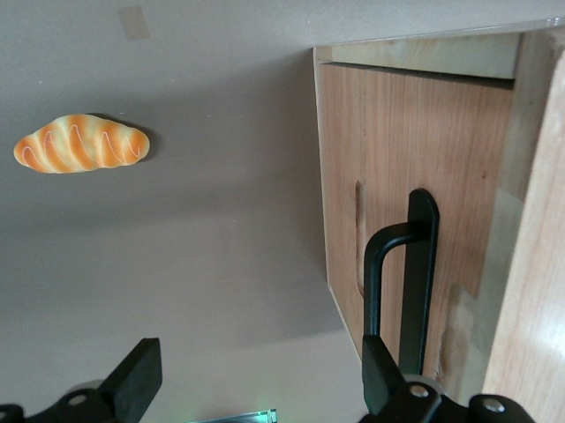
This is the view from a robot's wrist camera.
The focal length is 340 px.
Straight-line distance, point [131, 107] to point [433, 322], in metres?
about 0.369 m

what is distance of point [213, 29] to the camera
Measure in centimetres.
about 36.4 cm

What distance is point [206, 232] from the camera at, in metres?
about 0.463 m

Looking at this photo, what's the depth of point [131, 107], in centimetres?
about 38.4 cm

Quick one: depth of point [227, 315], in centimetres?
about 52.9 cm

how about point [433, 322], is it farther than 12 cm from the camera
yes

